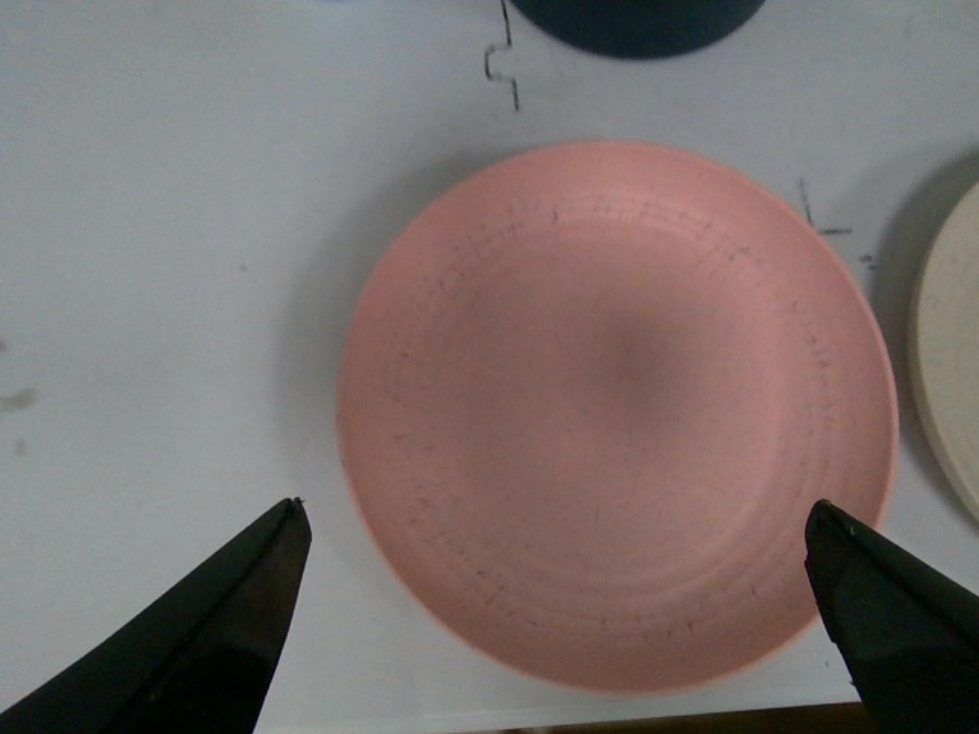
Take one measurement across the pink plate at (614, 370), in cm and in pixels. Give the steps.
Real size ≈ 22.6 cm
Edge pixels: (467, 639), (761, 188)
Apparent size = sqrt((761 - 467)^2 + (639 - 188)^2) = 538 px
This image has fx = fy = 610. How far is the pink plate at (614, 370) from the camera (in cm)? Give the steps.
Depth = focal length * real size / apparent size = 610 * 22.6 / 538 = 25.6 cm
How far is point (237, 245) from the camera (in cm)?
29.1
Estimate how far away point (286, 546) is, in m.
0.091
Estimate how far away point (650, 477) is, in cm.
26.5
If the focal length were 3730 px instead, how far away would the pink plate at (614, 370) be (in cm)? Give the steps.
Depth = focal length * real size / apparent size = 3730 * 22.6 / 538 = 156.7 cm
